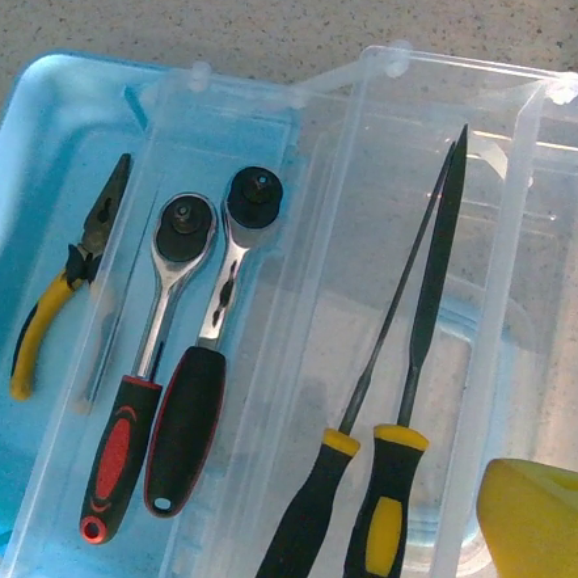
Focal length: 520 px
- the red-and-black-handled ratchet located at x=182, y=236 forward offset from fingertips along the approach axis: 141 millimetres
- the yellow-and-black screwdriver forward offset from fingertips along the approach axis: 39 millimetres
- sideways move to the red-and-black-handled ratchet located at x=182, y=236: left by 16 millimetres
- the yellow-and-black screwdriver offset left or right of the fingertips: right by 48 millimetres
